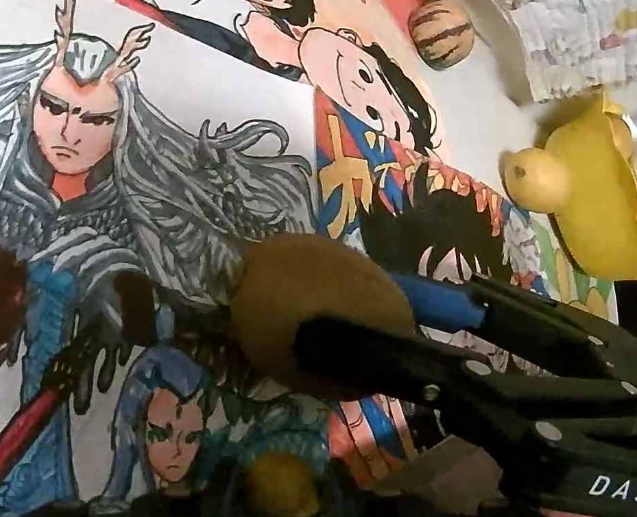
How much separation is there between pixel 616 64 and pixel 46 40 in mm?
451

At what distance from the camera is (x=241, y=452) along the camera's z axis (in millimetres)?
163

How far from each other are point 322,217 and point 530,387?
12.8 centimetres

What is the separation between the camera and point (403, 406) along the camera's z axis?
0.773ft

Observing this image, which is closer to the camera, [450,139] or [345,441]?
[345,441]

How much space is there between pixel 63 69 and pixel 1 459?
128mm

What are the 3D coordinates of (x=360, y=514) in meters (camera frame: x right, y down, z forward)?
(0.009, 0.052, 0.094)

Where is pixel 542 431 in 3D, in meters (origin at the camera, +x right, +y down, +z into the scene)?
(0.053, 0.038, 0.105)

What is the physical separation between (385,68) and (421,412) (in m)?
0.22

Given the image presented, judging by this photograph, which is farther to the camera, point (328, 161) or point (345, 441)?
point (328, 161)

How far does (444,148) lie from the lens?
13.54 inches

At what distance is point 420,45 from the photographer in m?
0.36

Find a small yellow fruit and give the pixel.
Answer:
[278,484]

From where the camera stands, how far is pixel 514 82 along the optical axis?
1.550 ft

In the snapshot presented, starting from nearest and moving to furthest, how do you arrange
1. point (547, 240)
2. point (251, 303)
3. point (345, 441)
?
point (251, 303), point (345, 441), point (547, 240)

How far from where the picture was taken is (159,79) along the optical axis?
184 mm

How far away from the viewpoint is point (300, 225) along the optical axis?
0.21 m

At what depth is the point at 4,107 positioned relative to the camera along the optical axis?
132 mm
